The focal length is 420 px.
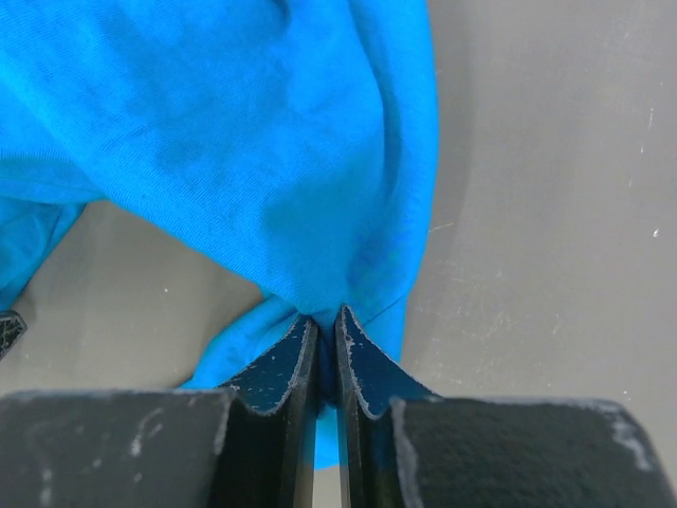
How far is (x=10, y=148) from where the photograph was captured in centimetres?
14.7

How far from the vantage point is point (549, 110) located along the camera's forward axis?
172 mm

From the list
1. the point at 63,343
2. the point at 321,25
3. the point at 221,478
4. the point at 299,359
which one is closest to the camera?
the point at 221,478

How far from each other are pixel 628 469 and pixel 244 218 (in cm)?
11.4

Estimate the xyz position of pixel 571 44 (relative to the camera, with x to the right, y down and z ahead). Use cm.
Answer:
(9.6, -8.7, 16.8)

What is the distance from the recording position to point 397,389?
7.6cm

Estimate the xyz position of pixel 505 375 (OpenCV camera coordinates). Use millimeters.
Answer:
(76, 53, 187)

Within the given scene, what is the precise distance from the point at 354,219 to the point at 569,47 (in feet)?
0.379

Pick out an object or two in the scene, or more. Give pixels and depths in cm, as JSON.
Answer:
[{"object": "blue t-shirt", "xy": [223, 148], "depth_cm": 13.6}]

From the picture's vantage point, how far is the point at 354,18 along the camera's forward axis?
0.159m

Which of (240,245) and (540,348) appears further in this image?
(540,348)

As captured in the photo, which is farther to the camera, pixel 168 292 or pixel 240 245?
pixel 168 292

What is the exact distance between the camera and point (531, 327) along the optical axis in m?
0.184

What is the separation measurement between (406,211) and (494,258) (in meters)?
0.051

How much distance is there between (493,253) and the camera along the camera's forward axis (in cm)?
18.1

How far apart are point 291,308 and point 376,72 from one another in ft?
0.340

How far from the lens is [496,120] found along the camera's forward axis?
0.573 feet

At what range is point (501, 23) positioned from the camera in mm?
170
